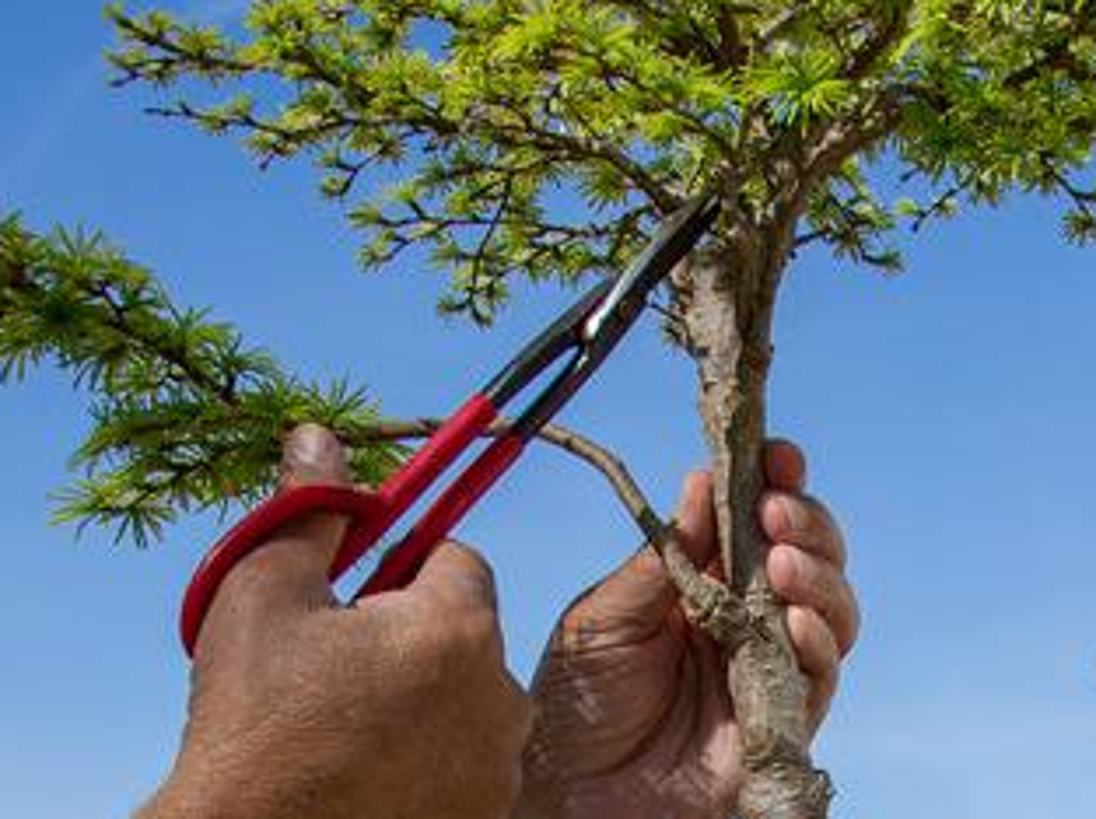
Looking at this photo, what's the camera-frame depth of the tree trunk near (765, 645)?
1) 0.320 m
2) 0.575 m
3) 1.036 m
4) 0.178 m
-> 3) 1.036 m
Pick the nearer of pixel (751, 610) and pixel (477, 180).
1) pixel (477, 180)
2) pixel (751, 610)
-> 2) pixel (751, 610)
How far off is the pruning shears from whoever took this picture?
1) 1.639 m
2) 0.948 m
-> 2) 0.948 m
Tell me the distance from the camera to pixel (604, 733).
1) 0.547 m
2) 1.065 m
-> 2) 1.065 m
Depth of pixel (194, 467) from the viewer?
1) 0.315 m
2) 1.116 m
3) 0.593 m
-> 2) 1.116 m
